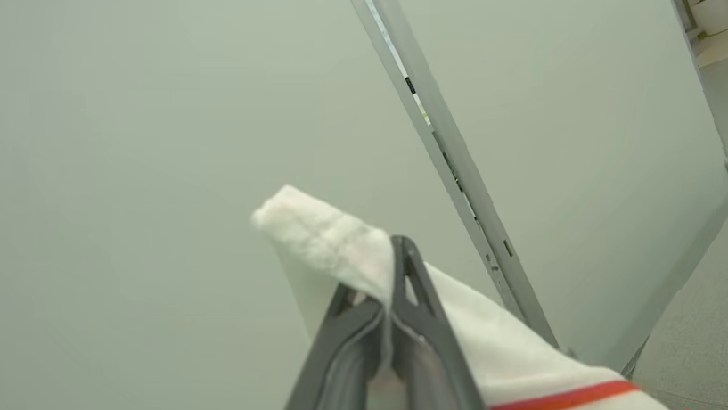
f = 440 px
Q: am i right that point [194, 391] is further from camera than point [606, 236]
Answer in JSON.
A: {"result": false}
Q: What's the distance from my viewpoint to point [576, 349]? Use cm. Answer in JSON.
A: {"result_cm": 87.8}
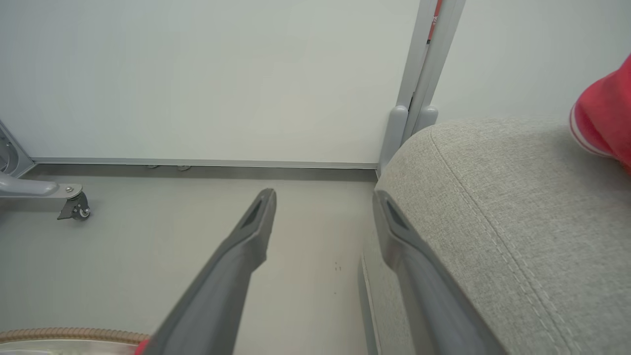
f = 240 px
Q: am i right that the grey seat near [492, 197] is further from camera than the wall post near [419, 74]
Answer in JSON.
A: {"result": false}
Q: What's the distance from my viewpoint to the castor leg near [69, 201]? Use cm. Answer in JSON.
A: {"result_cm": 55.3}
